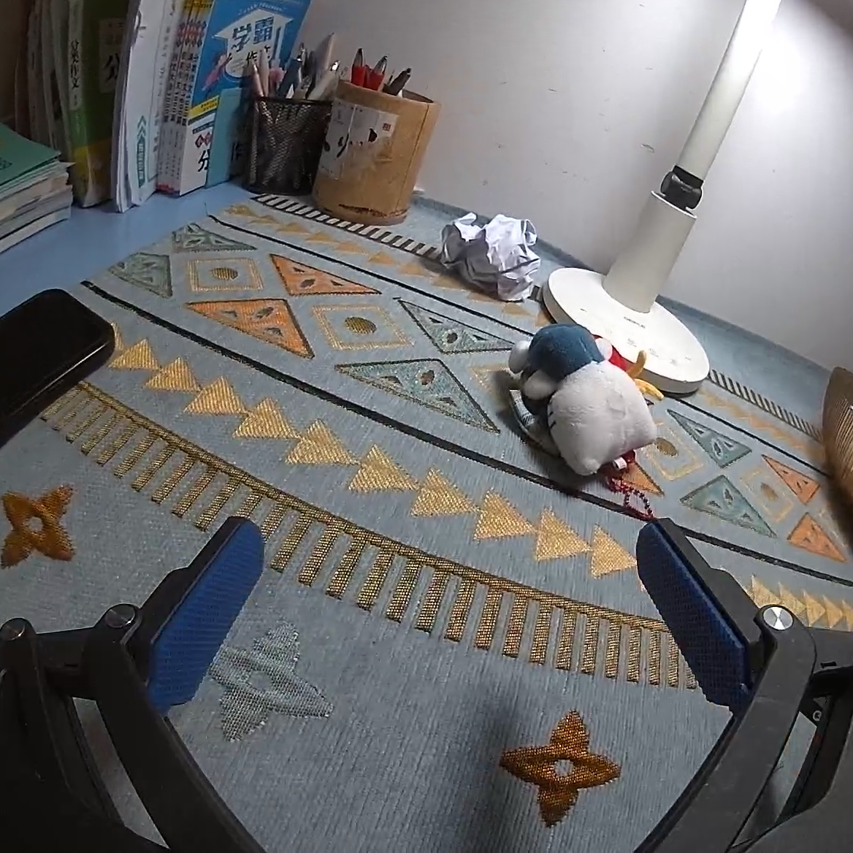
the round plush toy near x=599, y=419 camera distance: 19.6 centimeters
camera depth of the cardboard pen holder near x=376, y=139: 32.3 centimeters
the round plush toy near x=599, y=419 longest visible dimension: 7.4 centimeters
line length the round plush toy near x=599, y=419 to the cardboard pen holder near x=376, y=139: 28.3 centimeters
